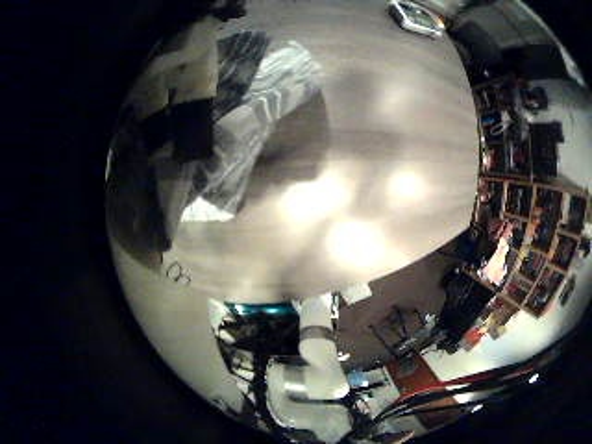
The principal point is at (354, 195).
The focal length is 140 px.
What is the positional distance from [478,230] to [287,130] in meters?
2.205

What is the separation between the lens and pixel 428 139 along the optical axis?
0.987 ft

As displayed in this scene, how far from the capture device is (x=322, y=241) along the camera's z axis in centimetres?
27.8

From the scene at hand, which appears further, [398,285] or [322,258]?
[398,285]

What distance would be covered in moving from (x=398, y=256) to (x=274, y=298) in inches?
13.56

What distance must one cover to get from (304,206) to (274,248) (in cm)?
11.6

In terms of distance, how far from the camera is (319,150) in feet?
0.812

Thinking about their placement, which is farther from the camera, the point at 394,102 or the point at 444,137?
the point at 444,137

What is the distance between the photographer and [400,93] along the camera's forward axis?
26.5cm

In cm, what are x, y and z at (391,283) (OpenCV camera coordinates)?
(40.2, 99.5, 137.3)

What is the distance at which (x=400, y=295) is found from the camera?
144.7 cm

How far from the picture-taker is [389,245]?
32.1cm

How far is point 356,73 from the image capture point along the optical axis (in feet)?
0.771

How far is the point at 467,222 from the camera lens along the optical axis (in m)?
0.393

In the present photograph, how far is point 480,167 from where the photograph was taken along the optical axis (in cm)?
139.0

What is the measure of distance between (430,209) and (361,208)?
0.619 ft

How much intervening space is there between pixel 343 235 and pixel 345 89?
303mm

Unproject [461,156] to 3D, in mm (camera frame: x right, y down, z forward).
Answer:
(314, -116, 339)

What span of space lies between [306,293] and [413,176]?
0.386 meters

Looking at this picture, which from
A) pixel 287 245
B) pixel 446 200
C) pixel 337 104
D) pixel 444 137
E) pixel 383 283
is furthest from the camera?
pixel 383 283

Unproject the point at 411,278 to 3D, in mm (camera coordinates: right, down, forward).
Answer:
(672, 993, 1440)

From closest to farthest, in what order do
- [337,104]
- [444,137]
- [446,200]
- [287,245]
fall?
[337,104], [287,245], [444,137], [446,200]

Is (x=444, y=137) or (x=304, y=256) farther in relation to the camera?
(x=444, y=137)
